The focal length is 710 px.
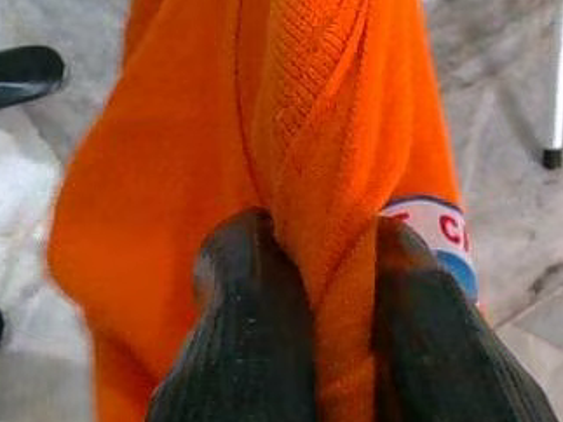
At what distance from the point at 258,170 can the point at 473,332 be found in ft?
0.10

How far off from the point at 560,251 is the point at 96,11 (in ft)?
2.33

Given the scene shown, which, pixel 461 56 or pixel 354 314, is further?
pixel 461 56

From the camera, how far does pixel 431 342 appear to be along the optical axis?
63 millimetres

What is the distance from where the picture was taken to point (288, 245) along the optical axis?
73mm

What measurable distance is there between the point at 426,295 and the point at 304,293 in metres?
0.01

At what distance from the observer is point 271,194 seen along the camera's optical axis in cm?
7.6

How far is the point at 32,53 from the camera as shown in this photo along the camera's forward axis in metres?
0.85

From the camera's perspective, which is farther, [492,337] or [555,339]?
[555,339]

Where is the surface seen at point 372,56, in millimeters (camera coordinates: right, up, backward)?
(9, 16, -75)

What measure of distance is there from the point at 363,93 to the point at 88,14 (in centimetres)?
91.1

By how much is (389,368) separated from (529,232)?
985 millimetres

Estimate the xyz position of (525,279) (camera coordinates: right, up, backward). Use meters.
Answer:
(0.333, -0.094, -0.974)

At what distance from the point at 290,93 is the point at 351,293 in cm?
2.2

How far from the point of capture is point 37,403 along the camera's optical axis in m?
0.80

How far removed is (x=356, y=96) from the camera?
0.07m

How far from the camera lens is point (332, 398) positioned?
65 mm

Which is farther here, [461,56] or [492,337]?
[461,56]

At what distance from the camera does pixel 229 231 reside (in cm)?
7.8

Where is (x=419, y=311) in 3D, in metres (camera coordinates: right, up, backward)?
(0.013, -0.009, -0.066)

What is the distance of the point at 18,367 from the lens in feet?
2.64
